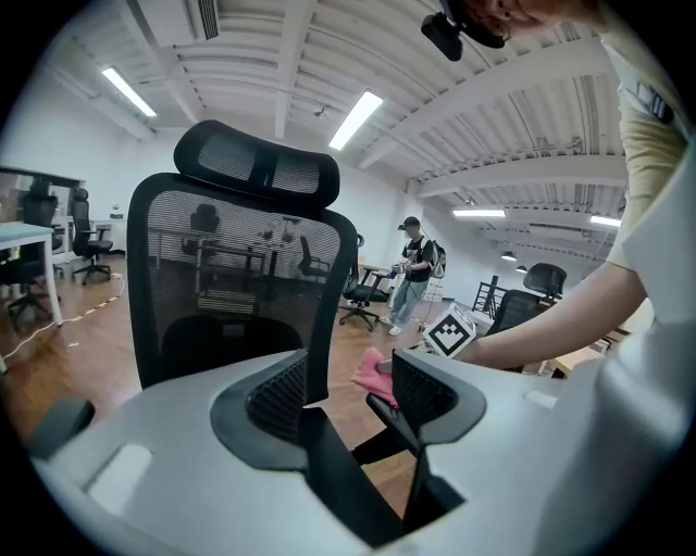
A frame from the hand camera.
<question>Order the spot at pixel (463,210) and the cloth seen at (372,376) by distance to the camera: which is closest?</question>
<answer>cloth seen at (372,376)</answer>
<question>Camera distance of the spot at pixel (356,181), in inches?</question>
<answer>124.3</answer>
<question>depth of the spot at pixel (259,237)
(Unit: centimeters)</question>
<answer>30.8</answer>
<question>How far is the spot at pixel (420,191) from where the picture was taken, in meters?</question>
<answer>3.601</answer>
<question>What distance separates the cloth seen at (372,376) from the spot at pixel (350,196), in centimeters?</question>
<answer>339.4</answer>
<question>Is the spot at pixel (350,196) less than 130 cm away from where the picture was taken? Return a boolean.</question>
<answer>false</answer>
